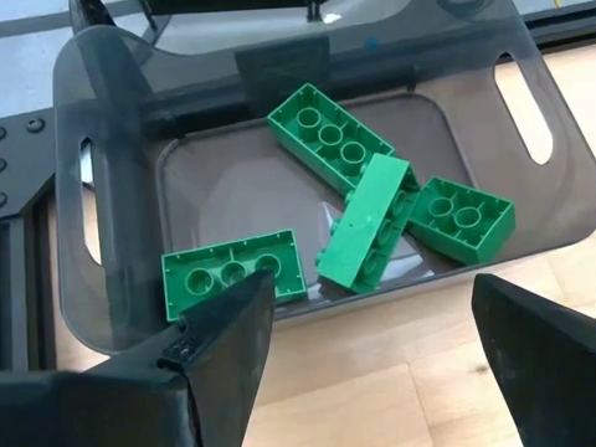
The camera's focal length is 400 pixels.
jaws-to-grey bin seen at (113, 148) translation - 0.124 m left, 0.025 m up, 0.105 m forward
